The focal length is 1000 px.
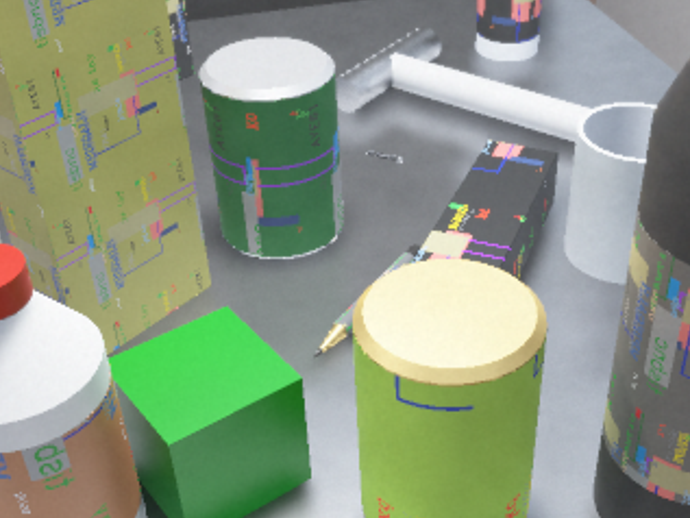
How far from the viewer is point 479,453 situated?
1.220 feet

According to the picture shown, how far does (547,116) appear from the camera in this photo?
2.269 ft

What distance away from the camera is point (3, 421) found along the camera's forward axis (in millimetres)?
357

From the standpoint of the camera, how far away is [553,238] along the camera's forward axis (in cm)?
60.4

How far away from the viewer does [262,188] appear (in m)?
0.565

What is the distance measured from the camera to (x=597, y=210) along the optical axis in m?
0.547

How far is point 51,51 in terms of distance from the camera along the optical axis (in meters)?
0.444

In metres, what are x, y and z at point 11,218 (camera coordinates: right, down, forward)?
(-0.157, -0.019, 0.495)

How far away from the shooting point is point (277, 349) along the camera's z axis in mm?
532

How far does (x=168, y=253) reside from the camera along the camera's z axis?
0.543 meters
